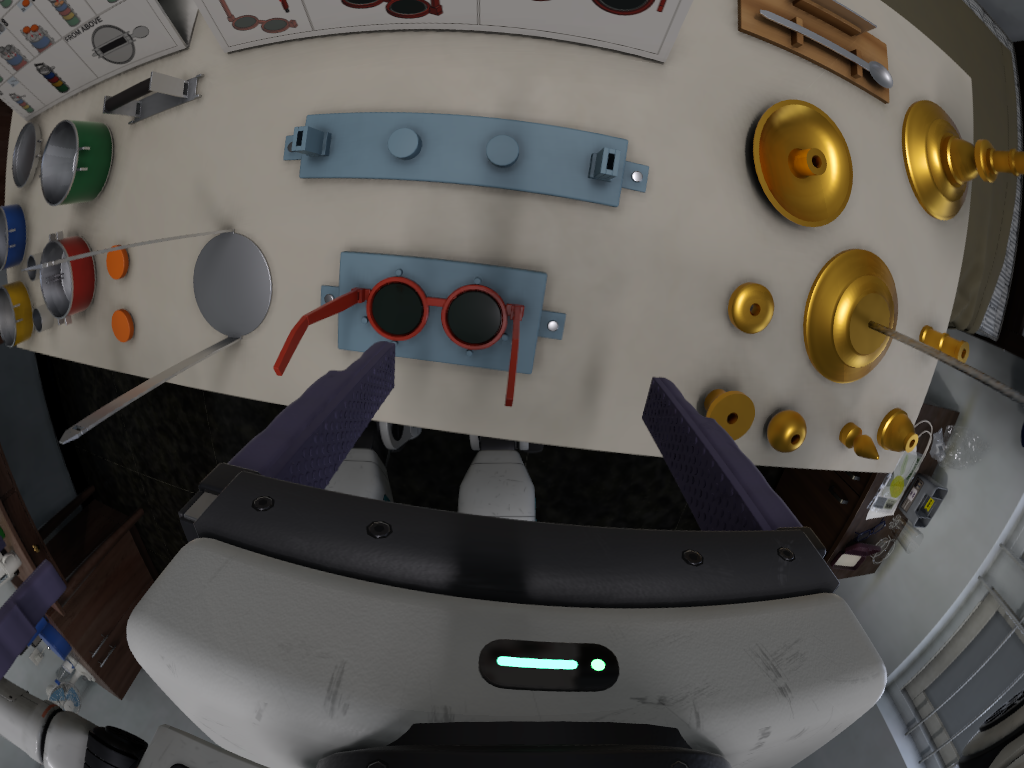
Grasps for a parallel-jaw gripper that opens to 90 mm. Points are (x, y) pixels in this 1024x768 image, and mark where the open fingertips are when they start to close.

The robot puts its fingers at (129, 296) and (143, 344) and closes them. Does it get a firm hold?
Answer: No

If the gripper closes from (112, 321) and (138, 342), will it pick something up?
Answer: Yes

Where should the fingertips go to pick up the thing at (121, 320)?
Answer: [[119, 300], [132, 347]]

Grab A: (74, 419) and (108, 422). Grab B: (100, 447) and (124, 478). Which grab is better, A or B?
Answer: A

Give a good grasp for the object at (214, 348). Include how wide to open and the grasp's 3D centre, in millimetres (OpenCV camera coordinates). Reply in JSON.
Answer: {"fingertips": [[86, 397], [108, 432]], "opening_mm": 30, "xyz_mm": [-279, 21, 185]}

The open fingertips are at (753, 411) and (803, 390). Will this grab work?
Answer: No

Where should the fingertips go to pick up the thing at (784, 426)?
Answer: [[760, 448], [798, 401]]

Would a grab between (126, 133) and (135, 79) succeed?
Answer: Yes

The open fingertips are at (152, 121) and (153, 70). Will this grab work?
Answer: Yes

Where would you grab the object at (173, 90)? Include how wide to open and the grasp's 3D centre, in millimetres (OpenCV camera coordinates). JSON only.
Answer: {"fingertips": [[130, 129], [133, 79]], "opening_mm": 61, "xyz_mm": [-405, -298, 245]}

